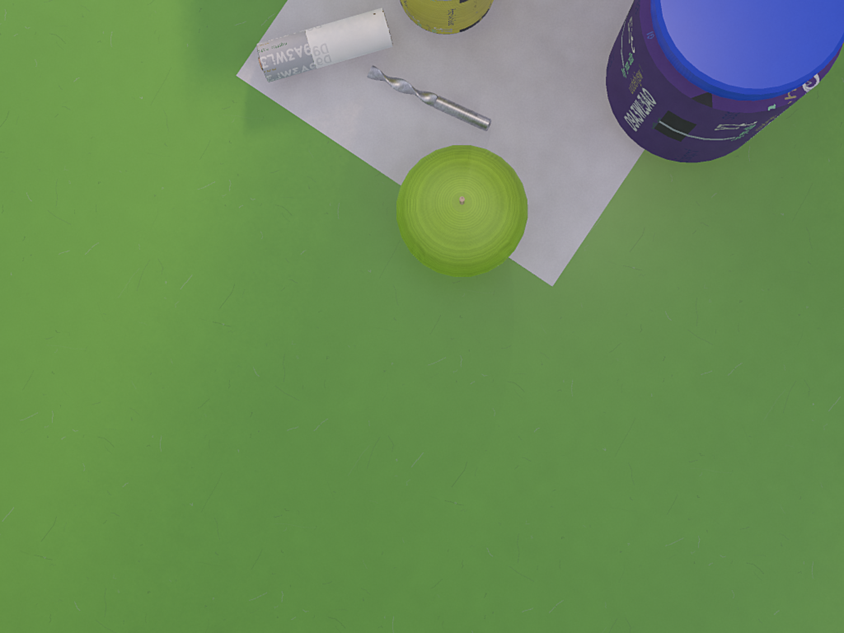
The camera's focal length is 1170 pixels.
* **the battery @ x=324, y=45 width, estimated:** 2.0 centimeters
* **length estimate for the battery @ x=324, y=45:** 7.0 centimeters
* **the drill bit @ x=433, y=100 depth:** 62.8 centimeters
